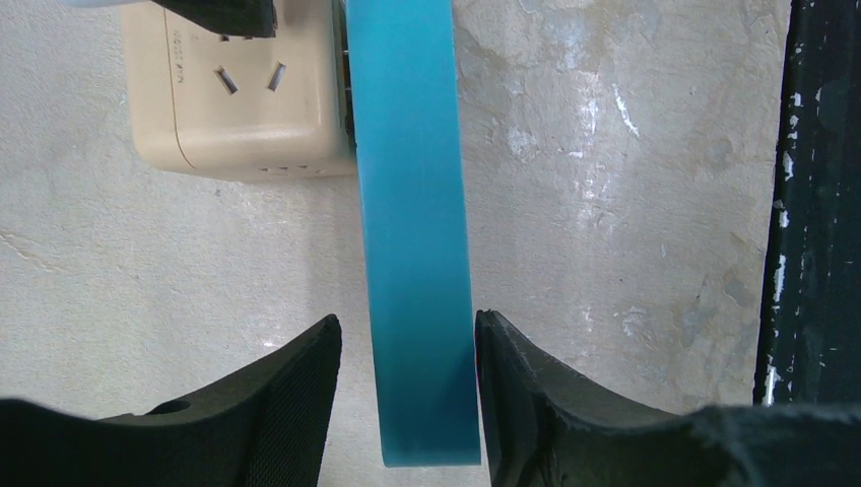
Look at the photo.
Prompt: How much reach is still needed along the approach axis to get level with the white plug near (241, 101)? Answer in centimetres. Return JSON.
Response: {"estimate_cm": 2.6}

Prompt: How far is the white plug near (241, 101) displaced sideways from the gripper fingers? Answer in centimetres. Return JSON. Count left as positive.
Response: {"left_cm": 4.5}

